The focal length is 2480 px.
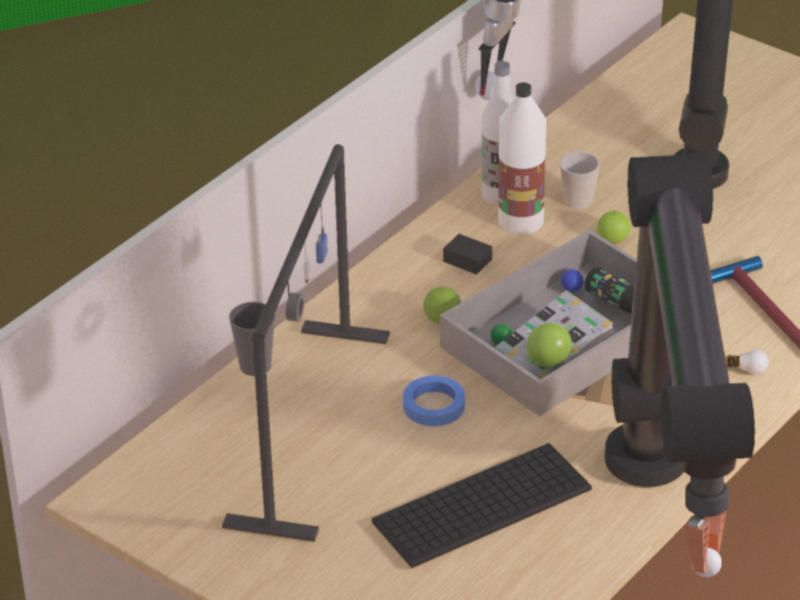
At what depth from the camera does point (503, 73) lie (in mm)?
4702

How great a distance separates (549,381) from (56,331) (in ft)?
2.825

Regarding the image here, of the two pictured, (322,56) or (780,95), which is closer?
(780,95)

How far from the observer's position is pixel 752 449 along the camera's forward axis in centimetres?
351.5

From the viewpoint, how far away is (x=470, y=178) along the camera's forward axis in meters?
4.936

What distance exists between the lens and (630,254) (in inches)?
186.36

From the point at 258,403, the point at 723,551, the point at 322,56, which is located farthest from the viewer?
the point at 322,56

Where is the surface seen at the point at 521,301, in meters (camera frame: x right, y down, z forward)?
(0.226, 0.003, 4.615)

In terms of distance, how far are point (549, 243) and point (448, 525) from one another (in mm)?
823

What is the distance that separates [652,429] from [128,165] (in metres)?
2.216

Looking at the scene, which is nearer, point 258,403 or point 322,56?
point 258,403

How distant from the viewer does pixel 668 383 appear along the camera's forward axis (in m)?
4.114

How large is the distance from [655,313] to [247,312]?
65.7 centimetres

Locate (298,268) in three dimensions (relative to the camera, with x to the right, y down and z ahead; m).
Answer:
(-0.191, -0.059, 4.669)

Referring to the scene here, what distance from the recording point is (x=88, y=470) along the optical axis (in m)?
4.370

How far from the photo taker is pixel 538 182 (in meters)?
4.728

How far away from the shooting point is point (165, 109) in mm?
6217
